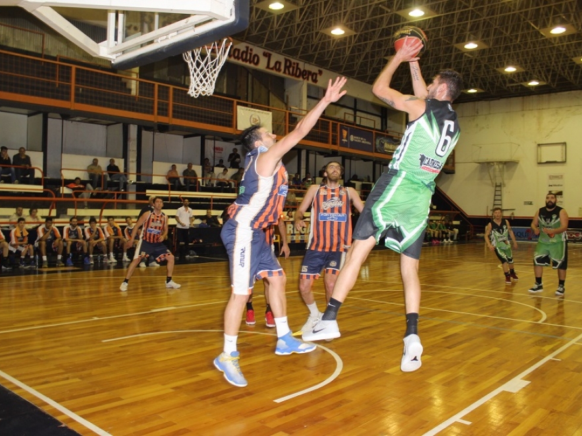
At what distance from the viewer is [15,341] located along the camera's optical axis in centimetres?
524

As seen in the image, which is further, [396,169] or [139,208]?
[139,208]

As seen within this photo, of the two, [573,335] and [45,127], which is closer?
[573,335]

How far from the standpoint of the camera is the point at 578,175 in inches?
1061

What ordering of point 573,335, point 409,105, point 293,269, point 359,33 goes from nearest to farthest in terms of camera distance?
point 409,105 → point 573,335 → point 293,269 → point 359,33

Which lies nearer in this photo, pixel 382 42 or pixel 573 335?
pixel 573 335

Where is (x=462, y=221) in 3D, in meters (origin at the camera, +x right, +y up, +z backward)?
(9.83, -0.23, -30.66)

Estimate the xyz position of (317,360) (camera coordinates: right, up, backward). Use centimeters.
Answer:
(22, -123, -462)

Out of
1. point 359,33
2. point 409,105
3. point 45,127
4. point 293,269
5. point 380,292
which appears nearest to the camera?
point 409,105

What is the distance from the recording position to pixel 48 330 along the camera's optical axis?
227 inches

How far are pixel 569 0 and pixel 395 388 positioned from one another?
58.9ft

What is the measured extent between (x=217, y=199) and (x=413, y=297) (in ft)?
51.9

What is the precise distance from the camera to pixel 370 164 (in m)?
30.1

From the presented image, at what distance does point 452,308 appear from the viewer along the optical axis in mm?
7624

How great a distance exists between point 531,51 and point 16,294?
2201 centimetres

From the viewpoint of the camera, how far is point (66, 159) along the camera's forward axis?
1809cm

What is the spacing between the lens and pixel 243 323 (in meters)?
6.25

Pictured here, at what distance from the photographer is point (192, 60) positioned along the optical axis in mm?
8704

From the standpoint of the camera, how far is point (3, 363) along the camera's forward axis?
4419mm

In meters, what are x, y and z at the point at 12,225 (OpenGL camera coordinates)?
(-6.68, -0.17, -12.87)

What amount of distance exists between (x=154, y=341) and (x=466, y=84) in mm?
25647

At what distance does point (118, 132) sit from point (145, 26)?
14382 millimetres

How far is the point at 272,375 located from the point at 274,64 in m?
20.5
